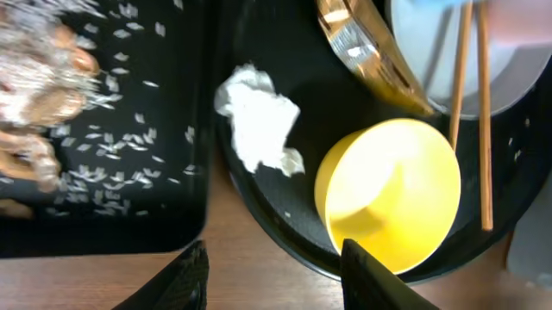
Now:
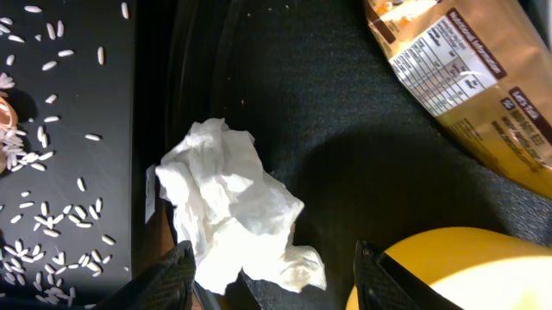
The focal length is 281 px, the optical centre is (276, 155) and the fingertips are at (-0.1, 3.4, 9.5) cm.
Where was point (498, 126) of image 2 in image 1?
[378, 70]
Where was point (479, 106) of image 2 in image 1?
[370, 60]
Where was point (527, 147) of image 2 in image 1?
[390, 80]
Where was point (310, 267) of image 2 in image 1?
[294, 160]
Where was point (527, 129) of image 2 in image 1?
[390, 71]
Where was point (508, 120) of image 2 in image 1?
[382, 67]
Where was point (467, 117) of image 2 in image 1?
[365, 67]
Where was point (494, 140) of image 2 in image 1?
[377, 77]
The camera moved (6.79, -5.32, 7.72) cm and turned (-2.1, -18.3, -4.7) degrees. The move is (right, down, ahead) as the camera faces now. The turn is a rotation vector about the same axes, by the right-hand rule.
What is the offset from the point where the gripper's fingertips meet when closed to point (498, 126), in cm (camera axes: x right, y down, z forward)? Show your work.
Match in image 1: (378, 70)
Lens distortion: small
Without the rotation = (378, 70) rotated by (2.1, 18.3, 4.7) degrees = (509, 55)
Shift in y = 55 - 126 = -71 px
Pixels from centre = 55 - 155 = -100 px
Depth = (focal length * move down - pixels from centre * move ahead) / shift = (281 * (-5.32) - (-100) * 7.72) / (-71) = (-1494.92 - (-772)) / (-71) = -722.92 / (-71) = 10.2 cm
Right of the camera = (x - centre x) * depth / focal length = (498 - 276) * 10.2 / 281 = 8.1 cm
Down from the camera = (y - centre y) * depth / focal length = (126 - 155) * 10.2 / 281 = -1.1 cm
From the fingertips = (right, down, depth) - fingertips = (8.1, -1.1, 10.2) - (-0.1, 3.4, 9.5) = (8.2, -4.5, 0.7) cm
Between the fingers? no
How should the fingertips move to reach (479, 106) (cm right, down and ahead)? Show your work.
Match in image 1: (370, 60)
Lens distortion: small
Without the rotation = (370, 60) rotated by (2.1, 18.3, 4.7) degrees = (499, 43)
Shift in y = 43 - 106 = -63 px
Pixels from centre = 43 - 155 = -112 px
Depth = (focal length * move down - pixels from centre * move ahead) / shift = (281 * (-5.32) - (-112) * 7.72) / (-63) = (-1494.92 - (-864.64)) / (-63) = -630.28 / (-63) = 10.0 cm
Right of the camera ~ 7.4 cm
Down from the camera ~ -1.8 cm
From the fingertips = (right, down, depth) - fingertips = (7.4, -1.8, 10.0) - (-0.1, 3.4, 9.5) = (7.5, -5.2, 0.5) cm
Between the fingers? no
